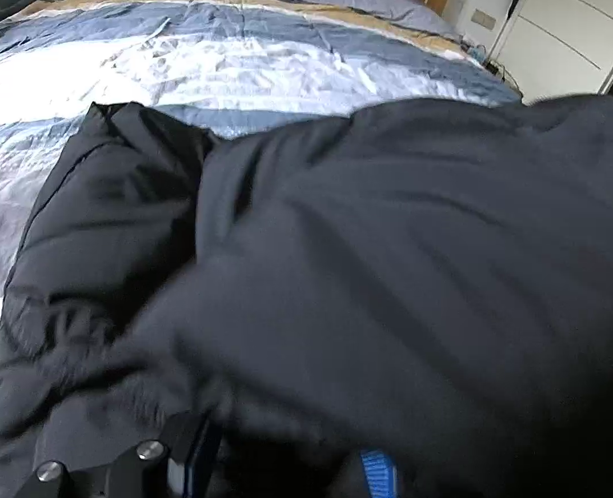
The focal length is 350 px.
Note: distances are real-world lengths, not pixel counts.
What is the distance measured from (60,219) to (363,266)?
0.141 m

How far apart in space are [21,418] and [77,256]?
74 millimetres

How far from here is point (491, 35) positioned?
5.187 feet

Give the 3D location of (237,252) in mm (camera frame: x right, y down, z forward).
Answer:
(-28, 1, 139)

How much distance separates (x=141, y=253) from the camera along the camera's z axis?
0.144 metres

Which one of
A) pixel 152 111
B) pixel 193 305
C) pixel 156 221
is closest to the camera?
pixel 193 305

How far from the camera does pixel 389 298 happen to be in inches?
4.76

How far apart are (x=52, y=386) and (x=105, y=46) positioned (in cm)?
62.3

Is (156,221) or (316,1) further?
(316,1)

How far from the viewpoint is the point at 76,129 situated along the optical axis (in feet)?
1.032

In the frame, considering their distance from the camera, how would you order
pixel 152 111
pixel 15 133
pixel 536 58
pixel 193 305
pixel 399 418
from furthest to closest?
1. pixel 536 58
2. pixel 15 133
3. pixel 152 111
4. pixel 193 305
5. pixel 399 418

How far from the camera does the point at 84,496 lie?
0.053 m

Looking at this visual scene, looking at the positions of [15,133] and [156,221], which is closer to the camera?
[156,221]

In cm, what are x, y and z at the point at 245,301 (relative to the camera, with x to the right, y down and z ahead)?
(-2.2, 1.9, 12.4)

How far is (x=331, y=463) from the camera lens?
3.84 inches

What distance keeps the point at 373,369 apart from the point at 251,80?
46.3 centimetres

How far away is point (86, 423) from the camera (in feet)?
0.297

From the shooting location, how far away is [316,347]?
0.114 meters

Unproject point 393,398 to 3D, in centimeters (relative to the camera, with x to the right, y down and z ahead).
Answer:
(2.8, 4.7, 10.2)

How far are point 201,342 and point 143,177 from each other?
99mm

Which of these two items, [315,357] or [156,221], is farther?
[156,221]

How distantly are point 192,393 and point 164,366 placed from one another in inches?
0.56

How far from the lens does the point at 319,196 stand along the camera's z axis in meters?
0.151
